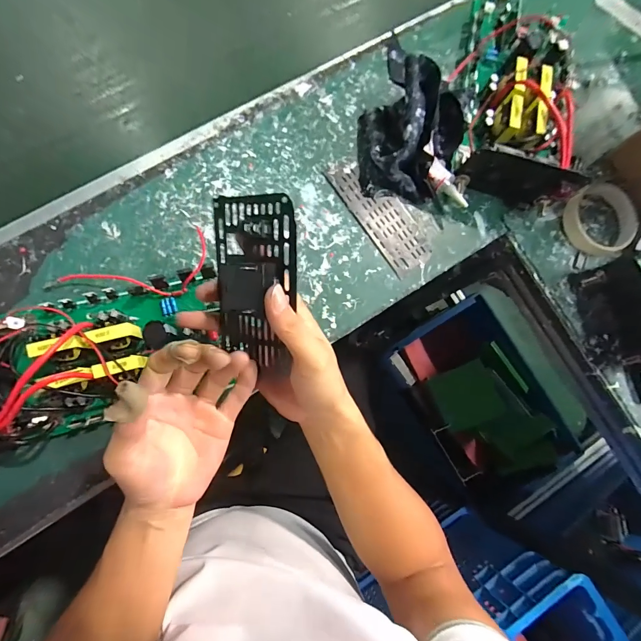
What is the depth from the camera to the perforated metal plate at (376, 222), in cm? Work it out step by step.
Edge pixels: (346, 168), (420, 267)
Physical size across the view ≈ 14.7 cm
Size in pixels = √((420 - 346)² + (267 - 168)²) = 124 px
Focal length ≈ 330 px
Depth = focal length · physical size / size in pixels = 330 · 14.7 / 124 = 39.1 cm
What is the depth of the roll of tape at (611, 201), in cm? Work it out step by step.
Edge pixels: (561, 219), (639, 219)
Physical size across the view ≈ 9.7 cm
Size in pixels = 639 - 561 = 78 px
Depth = focal length · physical size / size in pixels = 330 · 9.7 / 78 = 41.0 cm
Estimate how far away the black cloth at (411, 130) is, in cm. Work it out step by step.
Edge pixels: (420, 53), (373, 196)
Physical size across the view ≈ 16.8 cm
Size in pixels = √((420 - 373)² + (196 - 53)²) = 151 px
Depth = focal length · physical size / size in pixels = 330 · 16.8 / 151 = 36.7 cm
